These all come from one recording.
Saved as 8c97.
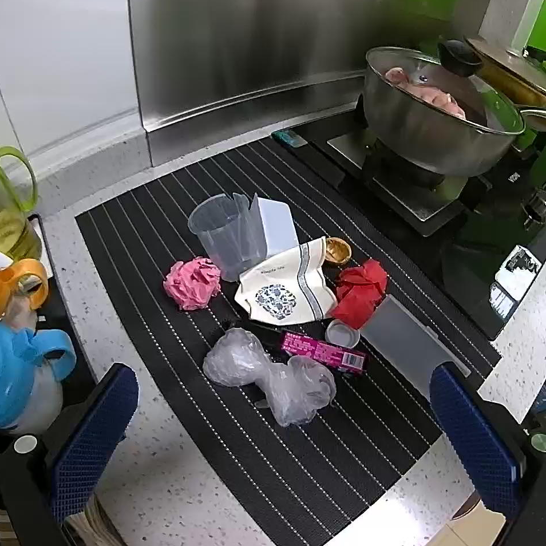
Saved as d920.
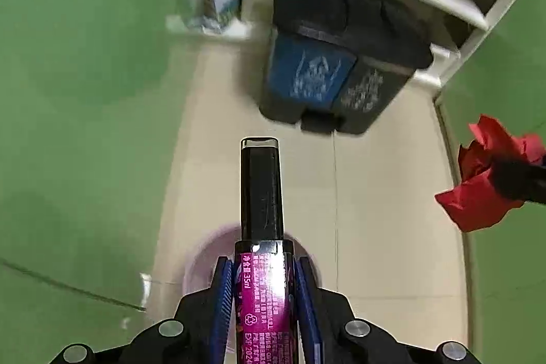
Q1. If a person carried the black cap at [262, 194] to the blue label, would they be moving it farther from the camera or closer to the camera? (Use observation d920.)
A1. farther

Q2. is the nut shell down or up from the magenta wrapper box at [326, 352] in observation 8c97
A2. up

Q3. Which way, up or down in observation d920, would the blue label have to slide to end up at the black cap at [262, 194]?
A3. down

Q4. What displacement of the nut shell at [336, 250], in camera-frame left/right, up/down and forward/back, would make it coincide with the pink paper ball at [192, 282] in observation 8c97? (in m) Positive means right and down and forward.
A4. -0.143, 0.032, -0.067

